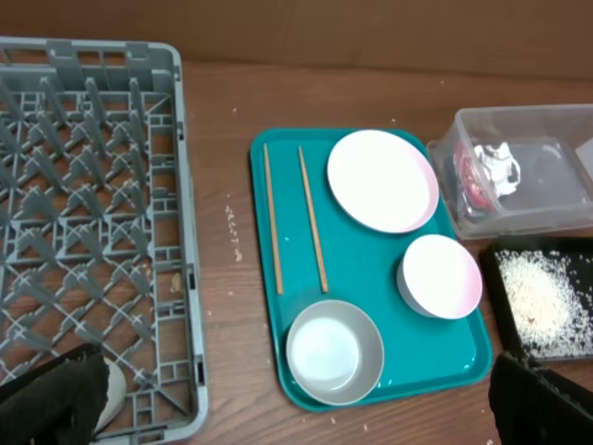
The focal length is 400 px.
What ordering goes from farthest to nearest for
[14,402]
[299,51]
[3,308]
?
[299,51] → [3,308] → [14,402]

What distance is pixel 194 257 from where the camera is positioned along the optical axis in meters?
0.433

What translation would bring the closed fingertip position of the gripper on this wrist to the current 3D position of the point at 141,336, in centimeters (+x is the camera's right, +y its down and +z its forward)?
(-17.6, 9.6, 36.2)

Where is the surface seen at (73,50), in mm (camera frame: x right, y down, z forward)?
(-294, -227, 527)

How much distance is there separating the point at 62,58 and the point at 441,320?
2.070 ft

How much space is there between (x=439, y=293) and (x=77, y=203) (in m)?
0.498

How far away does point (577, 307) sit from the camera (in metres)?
0.624

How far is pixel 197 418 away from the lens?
0.367 metres

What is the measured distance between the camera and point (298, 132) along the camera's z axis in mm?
644

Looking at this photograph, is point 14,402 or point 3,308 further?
point 3,308

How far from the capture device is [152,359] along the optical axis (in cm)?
46.5

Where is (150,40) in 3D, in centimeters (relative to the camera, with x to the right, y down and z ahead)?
(-23.3, -29.0, 63.7)

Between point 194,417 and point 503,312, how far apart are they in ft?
1.462

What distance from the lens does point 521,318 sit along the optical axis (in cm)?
59.6

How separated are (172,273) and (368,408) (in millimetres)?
301

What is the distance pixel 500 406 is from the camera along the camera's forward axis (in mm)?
91

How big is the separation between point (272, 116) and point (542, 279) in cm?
51.0

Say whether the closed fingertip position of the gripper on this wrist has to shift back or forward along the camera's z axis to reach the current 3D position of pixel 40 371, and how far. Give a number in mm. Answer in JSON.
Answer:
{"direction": "back", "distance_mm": 19}

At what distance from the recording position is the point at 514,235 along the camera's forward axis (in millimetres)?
636

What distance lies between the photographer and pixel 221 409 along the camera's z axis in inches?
18.36

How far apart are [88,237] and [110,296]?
0.084 meters

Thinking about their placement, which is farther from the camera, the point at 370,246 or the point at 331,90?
the point at 331,90

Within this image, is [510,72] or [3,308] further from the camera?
[510,72]

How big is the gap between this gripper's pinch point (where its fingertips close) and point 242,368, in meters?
0.426

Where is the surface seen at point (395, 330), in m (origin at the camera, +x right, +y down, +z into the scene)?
(0.136, 0.148, 0.548)

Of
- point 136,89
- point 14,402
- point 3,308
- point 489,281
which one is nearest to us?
point 14,402

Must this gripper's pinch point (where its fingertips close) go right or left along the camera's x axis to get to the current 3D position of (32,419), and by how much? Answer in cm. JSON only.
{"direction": "left", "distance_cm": 4.7}
